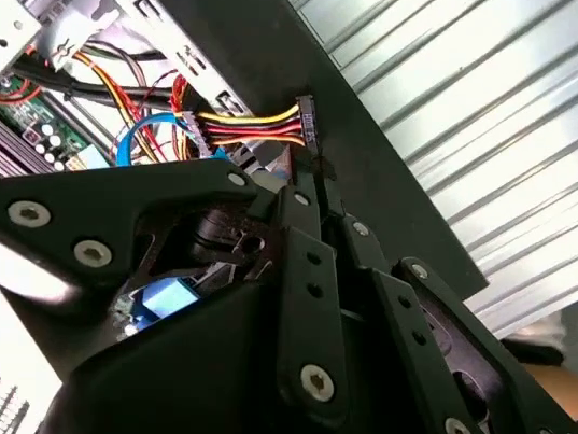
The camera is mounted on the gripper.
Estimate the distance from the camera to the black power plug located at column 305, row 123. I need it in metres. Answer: In camera coordinates, the black power plug located at column 305, row 123 has a depth of 0.155 m.
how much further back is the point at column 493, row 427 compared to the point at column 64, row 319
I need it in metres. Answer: Measured from the camera, the point at column 493, row 427 sits behind the point at column 64, row 319 by 0.025 m.
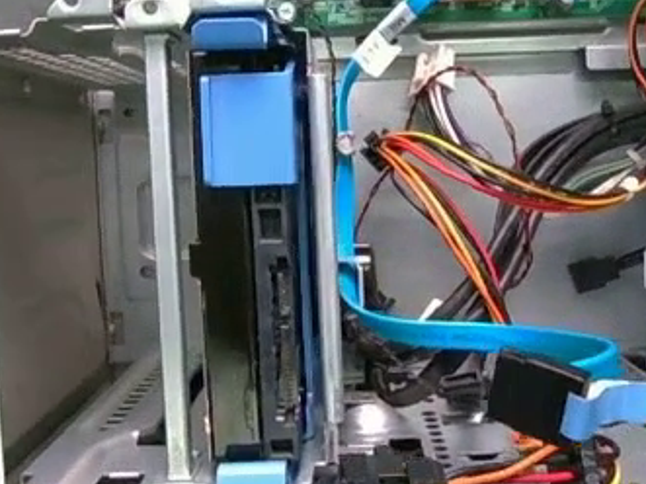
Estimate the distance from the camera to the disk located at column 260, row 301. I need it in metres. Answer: In camera coordinates, the disk located at column 260, row 301 has a depth of 0.189 m.
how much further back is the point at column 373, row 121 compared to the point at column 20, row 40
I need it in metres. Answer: Measured from the camera, the point at column 373, row 121 sits behind the point at column 20, row 40 by 0.142 m.
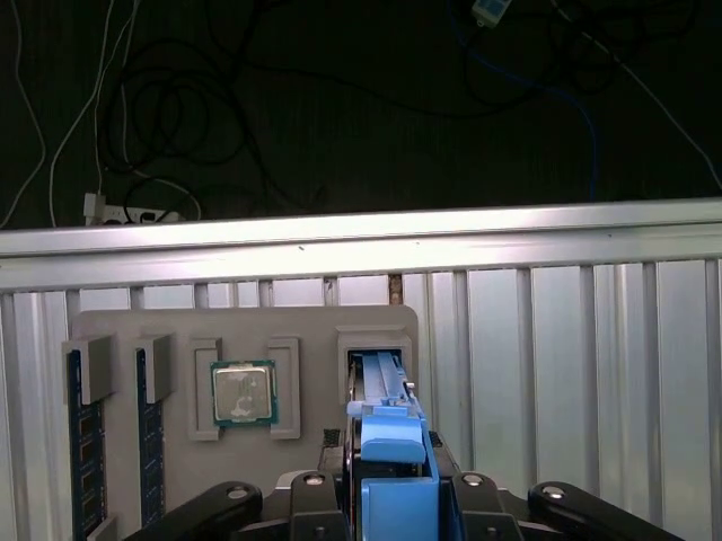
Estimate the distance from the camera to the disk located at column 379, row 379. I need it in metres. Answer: In camera coordinates, the disk located at column 379, row 379 has a depth of 0.189 m.
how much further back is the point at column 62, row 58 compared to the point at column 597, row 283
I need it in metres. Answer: Measured from the camera, the point at column 62, row 58 sits behind the point at column 597, row 283 by 0.819 m.
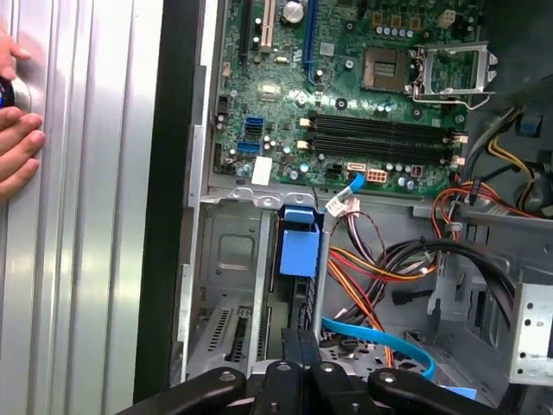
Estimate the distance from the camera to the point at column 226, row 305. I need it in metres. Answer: In camera coordinates, the point at column 226, row 305 has a depth of 0.351 m.
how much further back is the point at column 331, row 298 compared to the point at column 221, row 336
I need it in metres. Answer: Measured from the camera, the point at column 331, row 298 sits behind the point at column 221, row 336 by 0.085 m.
